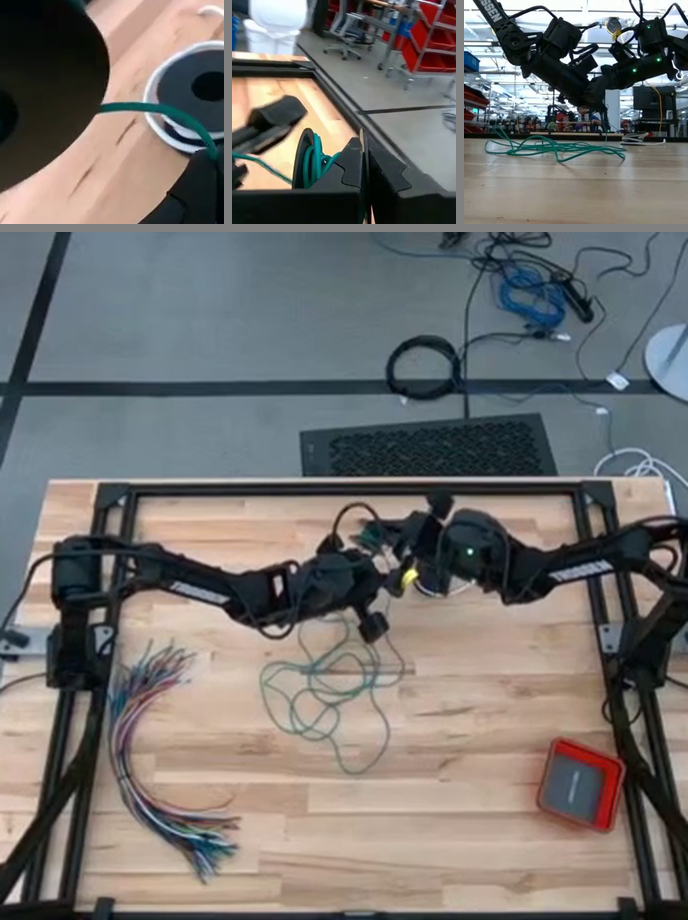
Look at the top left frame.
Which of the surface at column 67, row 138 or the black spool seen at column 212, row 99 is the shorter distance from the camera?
surface at column 67, row 138
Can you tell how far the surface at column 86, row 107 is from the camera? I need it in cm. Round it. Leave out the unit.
8
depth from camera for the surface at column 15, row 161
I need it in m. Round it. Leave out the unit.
0.09
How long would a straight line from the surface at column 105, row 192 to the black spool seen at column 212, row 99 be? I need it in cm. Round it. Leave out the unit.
8
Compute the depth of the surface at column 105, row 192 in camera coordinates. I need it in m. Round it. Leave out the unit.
0.21
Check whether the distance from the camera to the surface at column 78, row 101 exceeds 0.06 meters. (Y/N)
Y.
